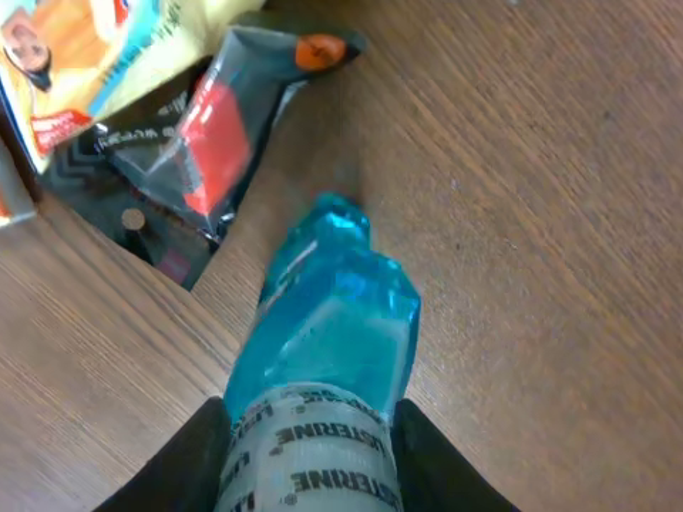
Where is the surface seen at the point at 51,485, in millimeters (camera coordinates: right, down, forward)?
(-170, 135, 257)

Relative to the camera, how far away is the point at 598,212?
0.233m

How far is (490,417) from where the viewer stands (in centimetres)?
25.8

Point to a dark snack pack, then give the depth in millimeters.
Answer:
(211, 142), 183 millimeters

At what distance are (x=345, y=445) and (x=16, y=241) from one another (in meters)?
0.224

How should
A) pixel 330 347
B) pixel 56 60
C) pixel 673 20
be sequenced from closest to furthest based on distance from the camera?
1. pixel 330 347
2. pixel 56 60
3. pixel 673 20

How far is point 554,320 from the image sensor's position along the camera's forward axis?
24.5 centimetres

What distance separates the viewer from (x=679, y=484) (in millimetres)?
272

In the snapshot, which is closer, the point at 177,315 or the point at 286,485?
the point at 286,485

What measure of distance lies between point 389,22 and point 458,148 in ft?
0.215

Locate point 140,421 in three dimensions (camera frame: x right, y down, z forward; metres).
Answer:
(-0.113, 0.093, 0.250)

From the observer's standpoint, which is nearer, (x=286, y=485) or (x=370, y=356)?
(x=286, y=485)

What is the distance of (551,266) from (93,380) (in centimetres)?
24.9

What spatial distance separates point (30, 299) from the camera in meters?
0.230

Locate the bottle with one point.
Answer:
(332, 320)

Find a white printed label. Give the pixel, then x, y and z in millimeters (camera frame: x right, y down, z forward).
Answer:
(313, 458), at (-5, 33, 75)

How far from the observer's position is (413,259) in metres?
0.234

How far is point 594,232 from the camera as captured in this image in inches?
9.25

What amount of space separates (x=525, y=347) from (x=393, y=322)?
0.506ft

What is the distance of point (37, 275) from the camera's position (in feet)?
0.745
